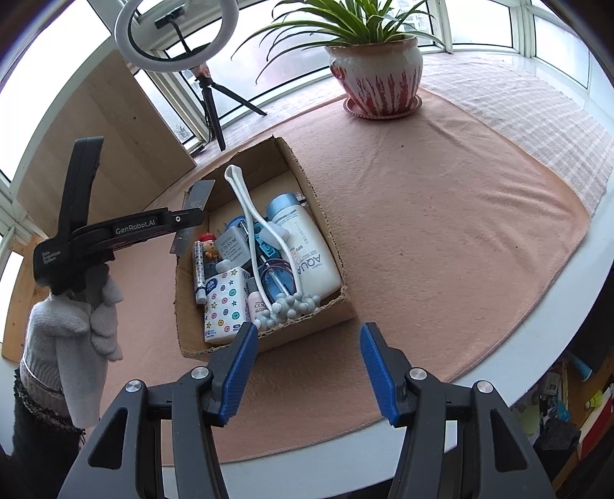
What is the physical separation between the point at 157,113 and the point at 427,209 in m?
0.546

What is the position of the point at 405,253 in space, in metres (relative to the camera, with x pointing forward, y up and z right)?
(0.220, 0.013, 0.096)

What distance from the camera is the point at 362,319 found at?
207 mm

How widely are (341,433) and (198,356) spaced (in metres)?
0.140

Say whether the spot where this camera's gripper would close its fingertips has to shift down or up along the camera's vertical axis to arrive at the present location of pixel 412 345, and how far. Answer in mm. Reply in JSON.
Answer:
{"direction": "down", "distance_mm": 31}

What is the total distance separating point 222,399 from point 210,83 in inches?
22.08

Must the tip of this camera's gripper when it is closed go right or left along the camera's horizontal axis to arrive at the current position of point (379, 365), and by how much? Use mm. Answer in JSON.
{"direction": "right", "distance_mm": 26}

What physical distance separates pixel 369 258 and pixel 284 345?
0.391 feet

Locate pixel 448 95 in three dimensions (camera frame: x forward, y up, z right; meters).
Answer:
(0.322, 0.345, 0.284)

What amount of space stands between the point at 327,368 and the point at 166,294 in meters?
0.275

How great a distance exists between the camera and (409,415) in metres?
0.061

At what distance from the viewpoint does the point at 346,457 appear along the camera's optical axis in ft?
0.495

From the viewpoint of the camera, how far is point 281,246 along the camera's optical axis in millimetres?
215

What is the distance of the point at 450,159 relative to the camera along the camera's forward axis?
0.253 m

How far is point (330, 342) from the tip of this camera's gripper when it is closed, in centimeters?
8.5

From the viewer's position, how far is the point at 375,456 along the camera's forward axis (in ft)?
0.472

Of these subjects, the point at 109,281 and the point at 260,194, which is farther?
the point at 260,194

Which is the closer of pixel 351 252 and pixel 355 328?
pixel 355 328

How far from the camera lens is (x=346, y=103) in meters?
0.363

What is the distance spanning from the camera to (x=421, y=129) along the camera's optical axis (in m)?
0.295

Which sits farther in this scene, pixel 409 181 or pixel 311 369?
pixel 409 181

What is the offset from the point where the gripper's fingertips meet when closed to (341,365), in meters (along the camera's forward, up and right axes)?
(0.063, -0.049, 0.029)

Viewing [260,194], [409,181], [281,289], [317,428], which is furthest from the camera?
[260,194]

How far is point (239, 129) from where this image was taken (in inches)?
19.51

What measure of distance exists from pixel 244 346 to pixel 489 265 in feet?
0.734

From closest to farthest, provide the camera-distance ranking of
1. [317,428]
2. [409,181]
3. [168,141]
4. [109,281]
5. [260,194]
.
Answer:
[109,281]
[317,428]
[409,181]
[260,194]
[168,141]

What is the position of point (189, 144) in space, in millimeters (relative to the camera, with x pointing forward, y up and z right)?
(536, 336, -326)
